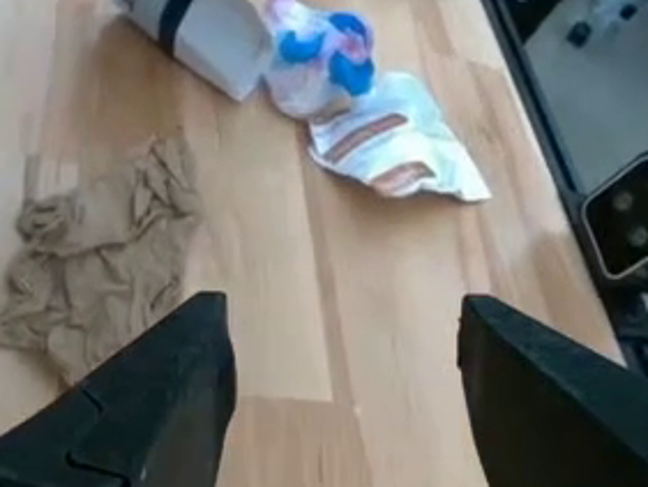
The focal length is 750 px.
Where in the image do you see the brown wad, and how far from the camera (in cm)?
[93, 243], 23.2 cm

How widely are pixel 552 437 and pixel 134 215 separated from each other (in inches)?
7.50

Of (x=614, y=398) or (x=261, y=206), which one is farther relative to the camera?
(x=261, y=206)

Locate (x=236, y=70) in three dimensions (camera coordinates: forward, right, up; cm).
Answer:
(29.8, -3.6, 7.0)

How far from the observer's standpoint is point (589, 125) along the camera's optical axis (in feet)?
6.655

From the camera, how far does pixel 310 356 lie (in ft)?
0.838

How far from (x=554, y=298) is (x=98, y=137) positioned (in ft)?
0.658

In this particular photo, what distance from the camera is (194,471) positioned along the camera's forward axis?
0.273 ft

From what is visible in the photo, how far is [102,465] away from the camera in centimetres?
6.1

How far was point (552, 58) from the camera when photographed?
7.094ft

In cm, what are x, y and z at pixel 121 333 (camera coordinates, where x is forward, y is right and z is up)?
(22.4, -6.2, -2.7)

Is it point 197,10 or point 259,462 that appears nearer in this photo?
point 259,462

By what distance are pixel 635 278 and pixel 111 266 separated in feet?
0.722

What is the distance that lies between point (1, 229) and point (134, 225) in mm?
42

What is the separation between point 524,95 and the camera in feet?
1.367

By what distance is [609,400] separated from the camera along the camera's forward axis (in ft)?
0.246

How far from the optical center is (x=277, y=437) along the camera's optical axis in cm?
23.3
